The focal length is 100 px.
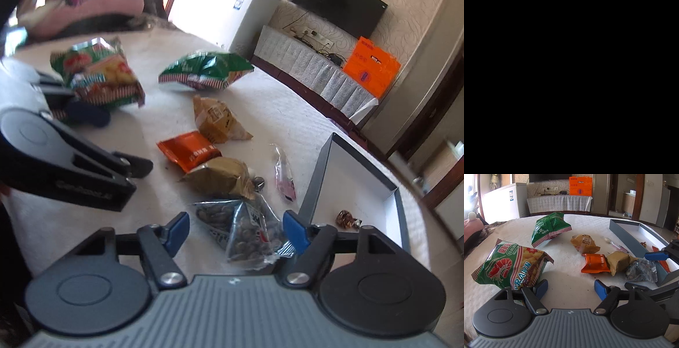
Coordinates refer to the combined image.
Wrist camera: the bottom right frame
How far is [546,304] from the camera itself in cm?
14.4

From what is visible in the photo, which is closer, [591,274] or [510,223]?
[591,274]

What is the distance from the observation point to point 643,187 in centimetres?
161.6

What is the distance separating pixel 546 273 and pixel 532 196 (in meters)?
2.381

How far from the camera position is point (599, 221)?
461 mm

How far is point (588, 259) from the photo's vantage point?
19.8cm

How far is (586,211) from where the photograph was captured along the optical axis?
5.805ft

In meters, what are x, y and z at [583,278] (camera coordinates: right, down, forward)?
(0.023, 0.039, 0.189)

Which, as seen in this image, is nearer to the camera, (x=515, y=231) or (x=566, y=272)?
(x=566, y=272)

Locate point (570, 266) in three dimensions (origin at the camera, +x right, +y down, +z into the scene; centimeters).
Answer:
(-0.2, 1.8, 21.3)

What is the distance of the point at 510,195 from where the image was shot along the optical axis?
127.6 centimetres

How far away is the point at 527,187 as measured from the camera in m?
1.701

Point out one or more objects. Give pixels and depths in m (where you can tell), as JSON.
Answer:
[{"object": "orange bar", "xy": [664, 265]}, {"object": "pink cushion", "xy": [472, 225]}, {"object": "prawn cracker bag", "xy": [511, 265], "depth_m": 0.129}]

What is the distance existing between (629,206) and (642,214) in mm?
693

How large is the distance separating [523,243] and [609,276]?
26.3 centimetres

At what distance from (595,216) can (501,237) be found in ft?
1.609

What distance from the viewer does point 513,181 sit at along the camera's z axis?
1544 millimetres

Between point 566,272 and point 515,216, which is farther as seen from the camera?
point 515,216
